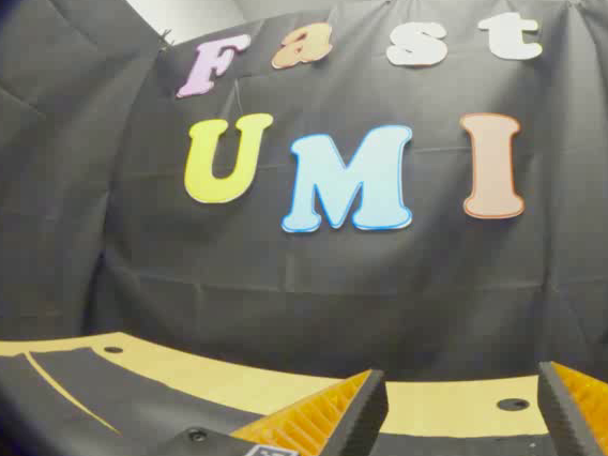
From where the picture was taken, the point at (317, 107) is about 88.4 cm away.
From where the picture was taken, the point at (443, 164) is about 68.3 cm away.
From where the picture was taken, the point at (378, 25) is about 82.5 cm away.
From where the picture was taken, the point at (376, 109) is about 79.7 cm away.
From where the picture was taken, the point at (241, 169) is about 97.4 cm away.
